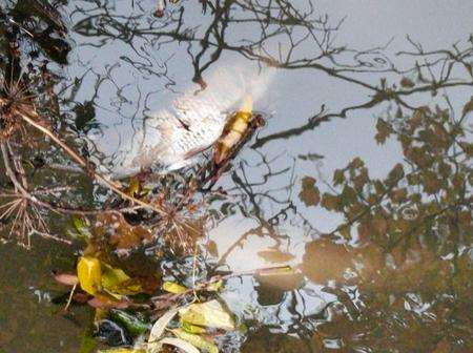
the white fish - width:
0.09 meters
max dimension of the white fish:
0.29 meters
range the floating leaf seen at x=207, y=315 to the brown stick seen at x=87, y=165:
0.29 meters
